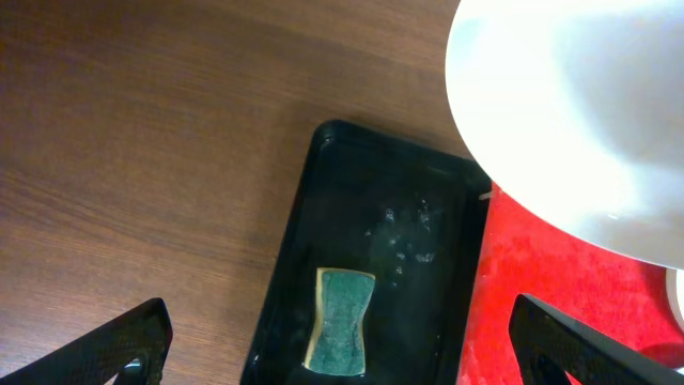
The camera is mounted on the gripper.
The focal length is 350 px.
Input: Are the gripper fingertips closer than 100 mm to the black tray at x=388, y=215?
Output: no
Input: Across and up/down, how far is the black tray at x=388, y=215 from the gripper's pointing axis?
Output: right 49 mm, down 111 mm
